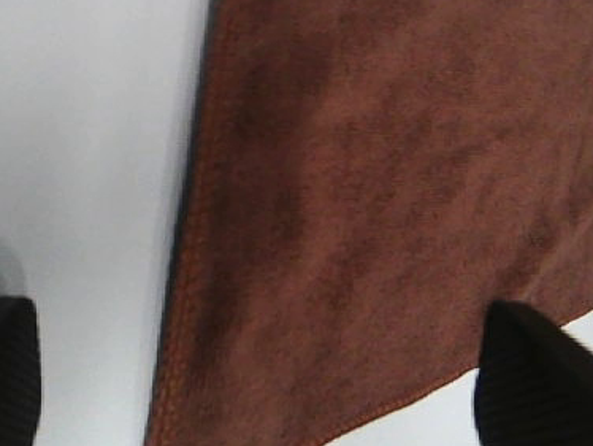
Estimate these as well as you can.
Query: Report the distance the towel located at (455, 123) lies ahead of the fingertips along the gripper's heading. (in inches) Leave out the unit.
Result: 3.8
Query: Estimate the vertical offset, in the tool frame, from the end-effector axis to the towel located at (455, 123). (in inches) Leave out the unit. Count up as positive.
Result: 0.2
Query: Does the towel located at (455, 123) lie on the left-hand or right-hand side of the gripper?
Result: right
